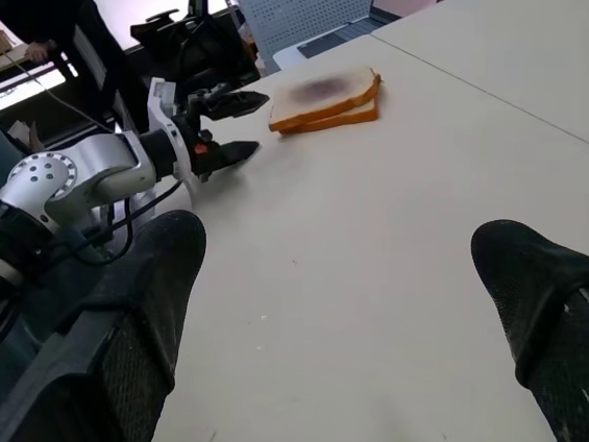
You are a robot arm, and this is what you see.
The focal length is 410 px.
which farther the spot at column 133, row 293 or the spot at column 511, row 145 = spot at column 511, row 145
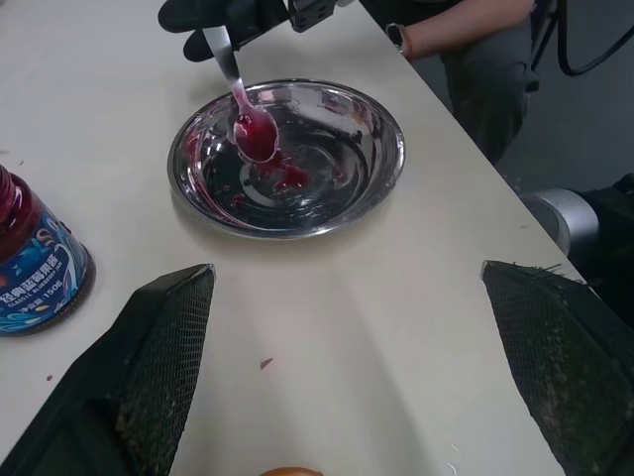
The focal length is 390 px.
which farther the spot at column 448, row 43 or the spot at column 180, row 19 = spot at column 448, row 43
